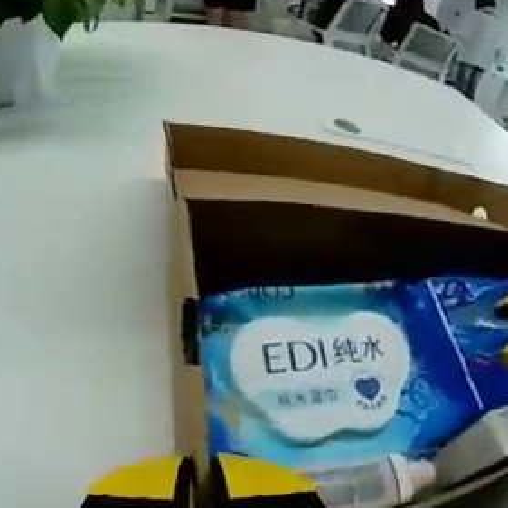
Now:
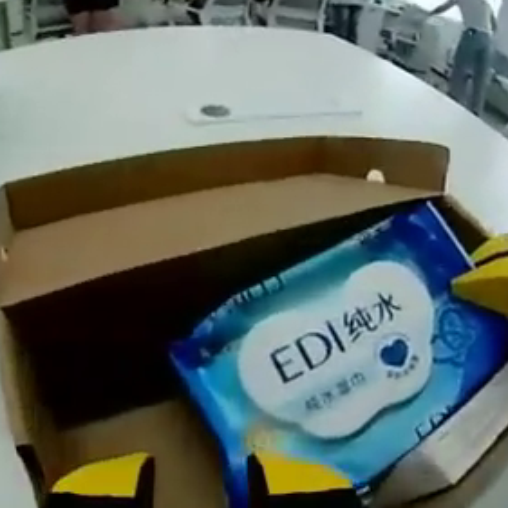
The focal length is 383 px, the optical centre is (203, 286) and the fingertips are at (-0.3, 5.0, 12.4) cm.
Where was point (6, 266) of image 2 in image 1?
[180, 177]
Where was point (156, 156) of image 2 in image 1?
[302, 141]
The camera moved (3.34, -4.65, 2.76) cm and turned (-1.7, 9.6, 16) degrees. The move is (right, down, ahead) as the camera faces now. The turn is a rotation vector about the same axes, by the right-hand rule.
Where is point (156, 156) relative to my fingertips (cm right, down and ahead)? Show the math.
Match in image 1: (302, 141)
Lens distortion: too large to triangulate
Depth by eye ≈ 29.8 cm
Right of the camera ≈ -3.9 cm
Down from the camera ≈ -10.6 cm
From the fingertips = (right, down, depth) - fingertips = (-3.9, -10.6, 29.8) - (-0.3, 5.0, 12.4) = (-3.6, -15.6, 17.4) cm
Between the fingers? no
